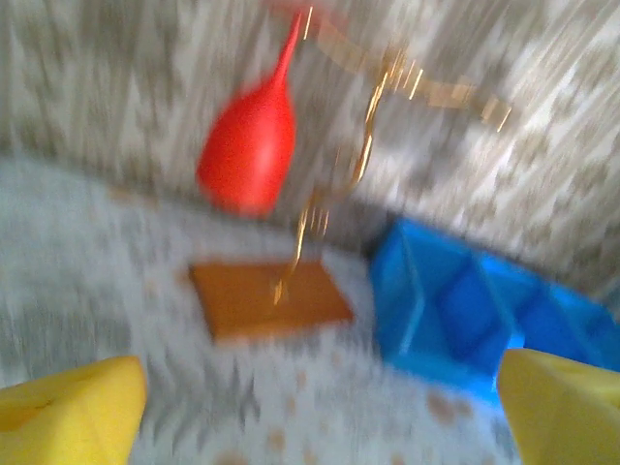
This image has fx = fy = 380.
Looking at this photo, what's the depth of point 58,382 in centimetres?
About 7.7 cm
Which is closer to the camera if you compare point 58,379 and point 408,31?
Point 58,379
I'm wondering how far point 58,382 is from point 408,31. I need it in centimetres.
About 55.0 cm
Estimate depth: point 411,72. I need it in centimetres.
About 53.1 cm
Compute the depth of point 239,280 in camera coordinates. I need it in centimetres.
About 49.0 cm
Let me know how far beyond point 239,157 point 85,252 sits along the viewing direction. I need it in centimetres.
About 12.4 cm
